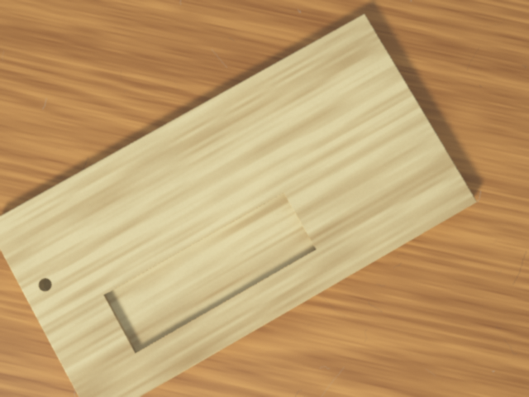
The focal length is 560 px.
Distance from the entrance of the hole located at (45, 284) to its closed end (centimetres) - 0.6 cm
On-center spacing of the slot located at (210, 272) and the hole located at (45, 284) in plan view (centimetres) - 7.3 cm
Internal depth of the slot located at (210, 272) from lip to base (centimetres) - 0.3 cm
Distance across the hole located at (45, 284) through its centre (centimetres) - 0.6 cm
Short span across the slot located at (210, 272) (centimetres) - 2.9 cm
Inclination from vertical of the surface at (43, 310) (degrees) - 90°
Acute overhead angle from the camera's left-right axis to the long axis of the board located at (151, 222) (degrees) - 30°
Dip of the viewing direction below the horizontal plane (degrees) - 86°
